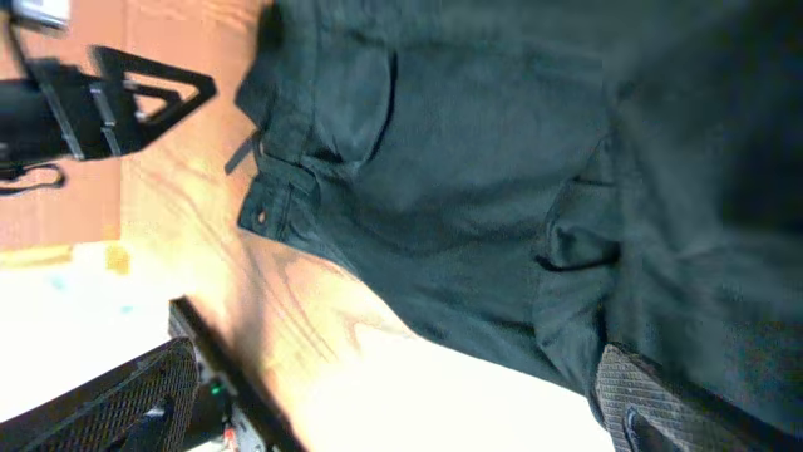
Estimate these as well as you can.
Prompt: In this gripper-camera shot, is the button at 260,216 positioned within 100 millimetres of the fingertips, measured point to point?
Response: nope

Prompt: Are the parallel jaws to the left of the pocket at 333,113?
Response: nope

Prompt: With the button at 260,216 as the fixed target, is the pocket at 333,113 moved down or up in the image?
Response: down

